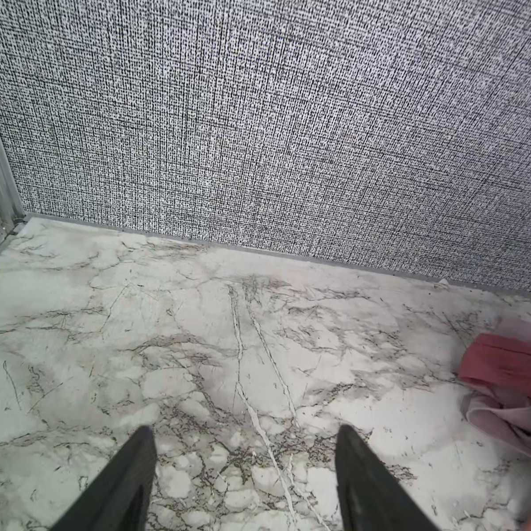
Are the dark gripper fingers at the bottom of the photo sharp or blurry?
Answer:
Blurry
Would a 0.36 m advance of the TCP along its approach vector fall short of the pale pink cloth at (514, 419)? Yes or no?
Answer:
no
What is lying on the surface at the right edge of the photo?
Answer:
A red and pink cloth
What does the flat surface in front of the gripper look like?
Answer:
It is a whitish, marble-patterned surface with grey veins.
